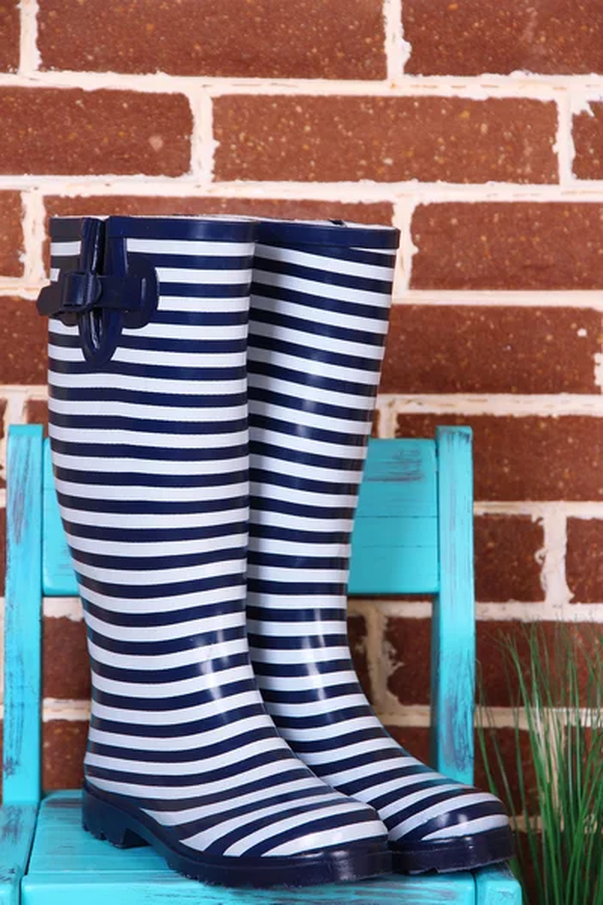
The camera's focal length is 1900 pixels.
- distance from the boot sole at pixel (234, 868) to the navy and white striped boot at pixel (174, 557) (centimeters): 19.2
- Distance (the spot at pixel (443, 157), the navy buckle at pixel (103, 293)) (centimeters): 46.1
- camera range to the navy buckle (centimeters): 114.4
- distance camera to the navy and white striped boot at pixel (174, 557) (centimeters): 115.6
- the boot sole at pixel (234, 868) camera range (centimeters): 108.1
